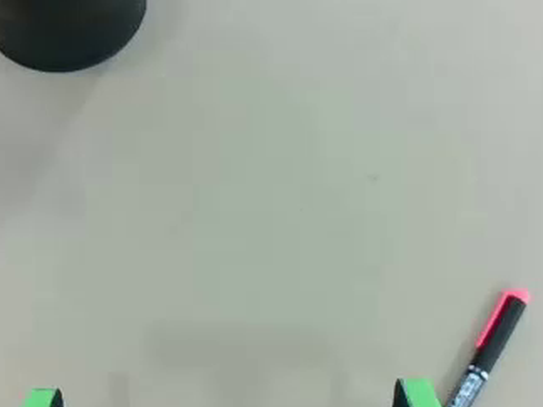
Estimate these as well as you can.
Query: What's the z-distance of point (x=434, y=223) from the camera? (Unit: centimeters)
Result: 29.7 centimeters
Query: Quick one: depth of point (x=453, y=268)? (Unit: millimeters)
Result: 295 millimeters
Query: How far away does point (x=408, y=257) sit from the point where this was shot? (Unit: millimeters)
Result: 290 millimeters
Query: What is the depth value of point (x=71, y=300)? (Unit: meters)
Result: 0.251 meters
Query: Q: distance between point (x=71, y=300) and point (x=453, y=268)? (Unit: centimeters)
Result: 18.3 centimeters
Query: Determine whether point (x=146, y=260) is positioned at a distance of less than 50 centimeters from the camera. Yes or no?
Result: Yes
